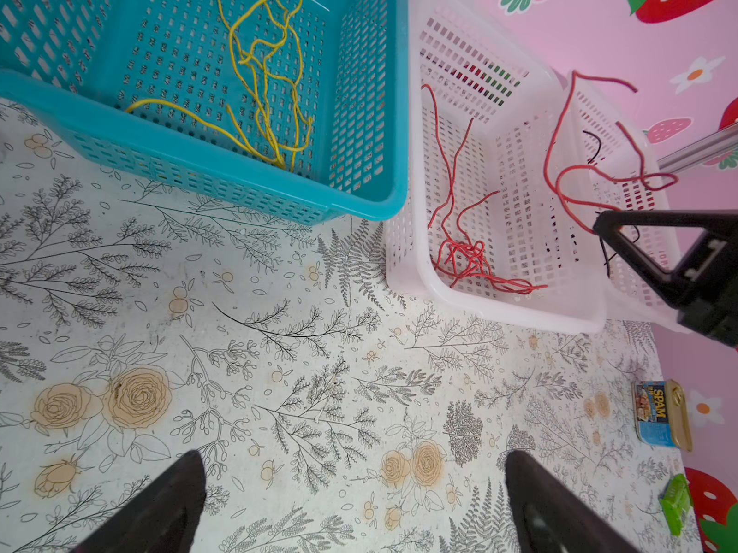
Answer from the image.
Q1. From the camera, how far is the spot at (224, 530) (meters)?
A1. 0.212 m

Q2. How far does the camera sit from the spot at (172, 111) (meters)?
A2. 0.271 m

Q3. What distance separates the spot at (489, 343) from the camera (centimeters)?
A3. 40.0 cm

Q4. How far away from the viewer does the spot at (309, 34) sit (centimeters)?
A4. 37.7 cm

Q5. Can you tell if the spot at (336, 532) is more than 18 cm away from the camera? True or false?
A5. true

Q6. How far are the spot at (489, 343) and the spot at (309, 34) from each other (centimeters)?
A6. 41.6 cm

